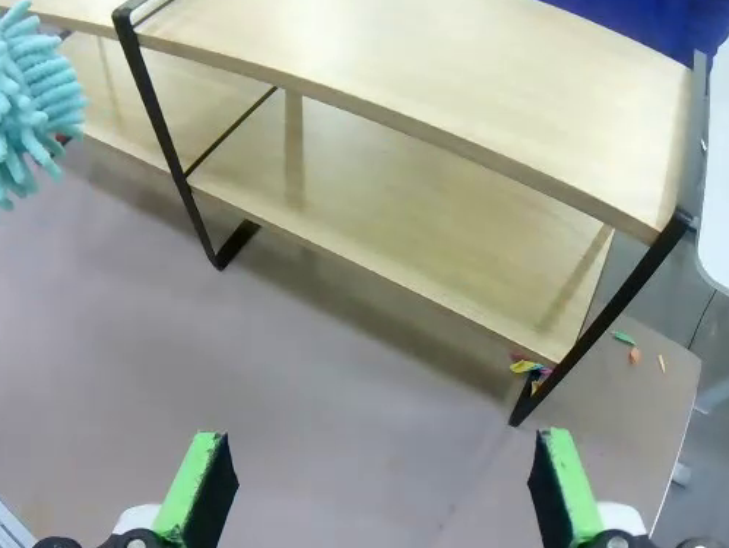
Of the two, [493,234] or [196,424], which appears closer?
[493,234]

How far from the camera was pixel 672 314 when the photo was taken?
57.71 inches

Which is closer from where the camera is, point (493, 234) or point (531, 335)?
point (531, 335)

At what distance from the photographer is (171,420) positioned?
0.54 metres

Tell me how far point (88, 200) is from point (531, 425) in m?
0.67

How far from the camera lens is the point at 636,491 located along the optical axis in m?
0.49

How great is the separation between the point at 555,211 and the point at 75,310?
0.58 meters

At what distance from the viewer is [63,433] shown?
524 millimetres

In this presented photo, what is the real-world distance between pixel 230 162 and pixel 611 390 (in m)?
0.49

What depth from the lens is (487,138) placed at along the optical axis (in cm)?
28.4

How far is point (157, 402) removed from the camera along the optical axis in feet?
1.79

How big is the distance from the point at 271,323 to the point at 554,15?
43.6 cm

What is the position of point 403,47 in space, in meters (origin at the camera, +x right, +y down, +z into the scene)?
(0.026, -0.151, 0.330)

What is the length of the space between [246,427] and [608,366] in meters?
0.42

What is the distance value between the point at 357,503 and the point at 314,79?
394mm

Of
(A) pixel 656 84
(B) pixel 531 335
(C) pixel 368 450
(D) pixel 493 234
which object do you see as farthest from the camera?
(C) pixel 368 450

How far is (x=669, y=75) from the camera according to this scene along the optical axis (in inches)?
13.01

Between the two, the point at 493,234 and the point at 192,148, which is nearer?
the point at 493,234

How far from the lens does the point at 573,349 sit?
1.218 feet

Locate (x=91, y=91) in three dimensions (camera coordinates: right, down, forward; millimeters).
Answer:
(-355, -243, 599)

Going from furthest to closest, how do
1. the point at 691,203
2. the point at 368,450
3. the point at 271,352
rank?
the point at 271,352 > the point at 368,450 > the point at 691,203

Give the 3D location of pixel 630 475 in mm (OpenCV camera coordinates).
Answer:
(293, 217, 498)

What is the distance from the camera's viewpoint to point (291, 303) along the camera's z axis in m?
0.61
